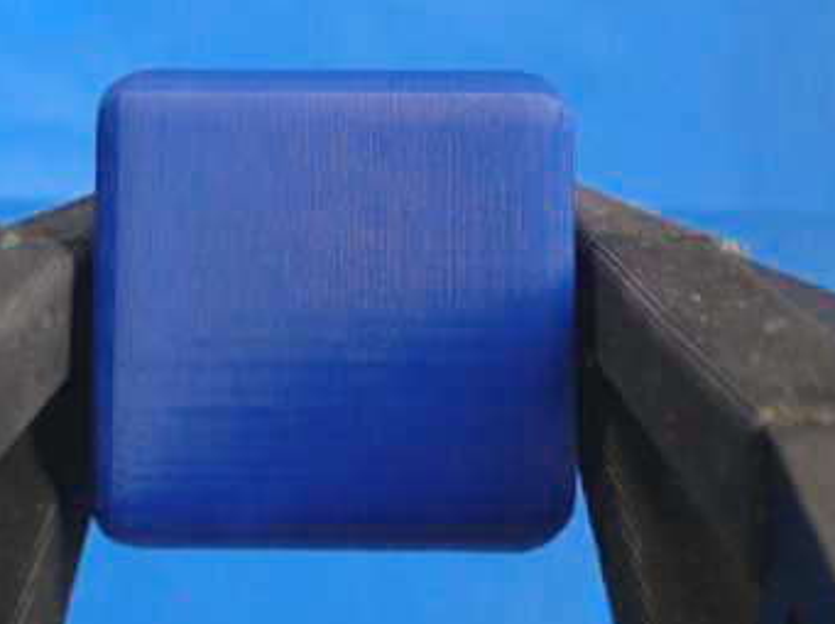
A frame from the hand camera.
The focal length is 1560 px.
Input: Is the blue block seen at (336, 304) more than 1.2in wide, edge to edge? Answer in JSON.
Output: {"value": true}
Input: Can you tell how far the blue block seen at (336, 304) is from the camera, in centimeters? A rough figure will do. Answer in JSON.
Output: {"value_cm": 14}
